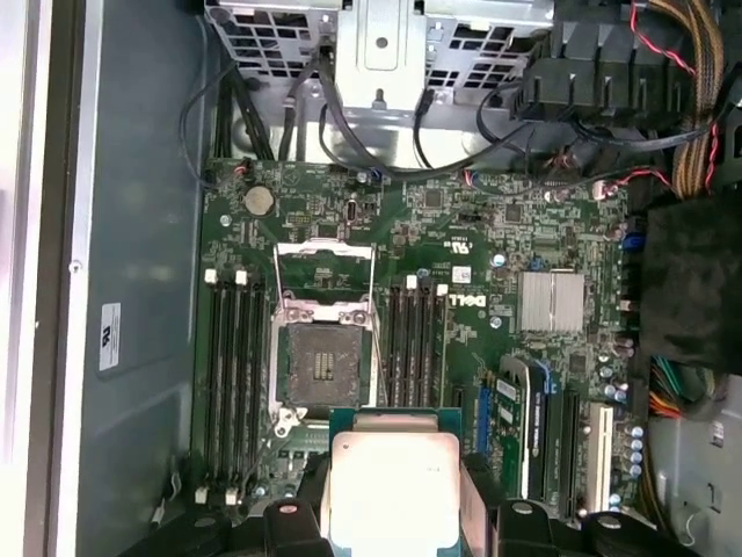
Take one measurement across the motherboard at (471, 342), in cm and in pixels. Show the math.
True span ~ 30.6 cm
Edge pixels: (197, 331), (632, 349)
Apparent span = sqrt((632 - 197)**2 + (349 - 331)**2) = 435 px
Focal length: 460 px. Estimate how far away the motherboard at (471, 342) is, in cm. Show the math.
Depth = focal length * true span / apparent span = 460 * 30.6 / 435 = 32.4 cm
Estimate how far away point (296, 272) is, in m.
0.33
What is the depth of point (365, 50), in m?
0.25
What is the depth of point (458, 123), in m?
0.34
